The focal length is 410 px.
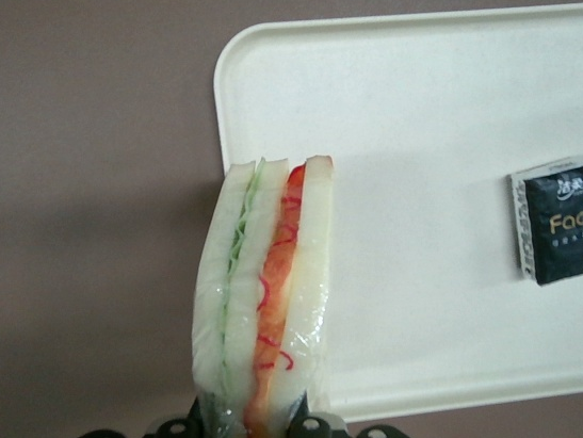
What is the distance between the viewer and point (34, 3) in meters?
0.244

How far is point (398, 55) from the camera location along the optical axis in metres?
0.254

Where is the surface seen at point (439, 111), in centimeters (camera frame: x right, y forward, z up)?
(9.4, 26.1, 6.8)

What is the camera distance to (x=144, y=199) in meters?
0.267

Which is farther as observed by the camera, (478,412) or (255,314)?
(478,412)

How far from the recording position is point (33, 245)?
0.888ft

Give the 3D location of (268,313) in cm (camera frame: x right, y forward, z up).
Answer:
(-0.7, 12.7, -2.9)

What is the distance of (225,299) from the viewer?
0.131m

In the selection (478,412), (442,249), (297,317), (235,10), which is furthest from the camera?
(478,412)

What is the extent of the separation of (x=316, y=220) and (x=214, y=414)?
0.069 meters

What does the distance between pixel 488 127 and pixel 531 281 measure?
11.5 cm

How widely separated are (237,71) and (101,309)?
179 mm

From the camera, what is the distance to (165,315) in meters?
0.283

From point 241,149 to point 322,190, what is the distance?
120mm

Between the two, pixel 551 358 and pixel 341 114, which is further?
pixel 551 358

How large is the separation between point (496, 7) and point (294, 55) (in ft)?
0.418

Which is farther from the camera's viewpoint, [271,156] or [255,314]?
[271,156]

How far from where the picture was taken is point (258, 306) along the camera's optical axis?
0.420ft

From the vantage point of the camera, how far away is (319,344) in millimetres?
124

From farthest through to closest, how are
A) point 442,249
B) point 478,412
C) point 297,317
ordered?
point 478,412
point 442,249
point 297,317

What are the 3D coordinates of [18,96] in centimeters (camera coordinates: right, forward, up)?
(-16.1, 25.3, 7.2)

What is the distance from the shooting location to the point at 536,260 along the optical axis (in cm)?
25.5

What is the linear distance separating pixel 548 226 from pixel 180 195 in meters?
0.231
